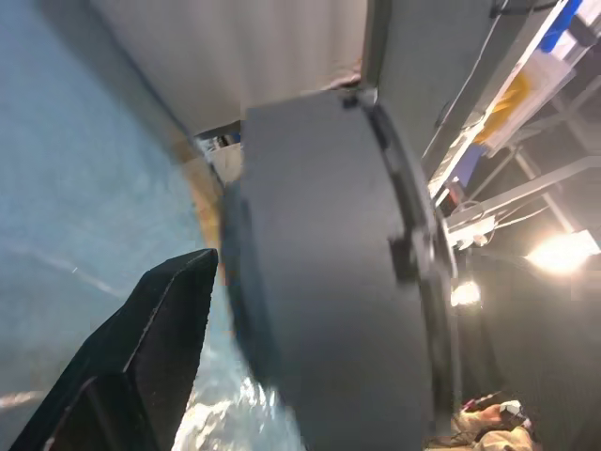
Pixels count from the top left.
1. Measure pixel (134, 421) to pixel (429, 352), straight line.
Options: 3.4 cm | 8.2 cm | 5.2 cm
5.2 cm
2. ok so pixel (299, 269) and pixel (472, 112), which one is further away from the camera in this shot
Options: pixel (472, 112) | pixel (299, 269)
pixel (472, 112)
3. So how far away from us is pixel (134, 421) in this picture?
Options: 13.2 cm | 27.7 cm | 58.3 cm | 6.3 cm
6.3 cm
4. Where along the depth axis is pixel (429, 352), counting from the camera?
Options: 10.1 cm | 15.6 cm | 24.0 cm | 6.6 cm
6.6 cm
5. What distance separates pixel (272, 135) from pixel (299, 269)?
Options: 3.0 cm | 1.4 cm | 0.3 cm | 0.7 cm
3.0 cm
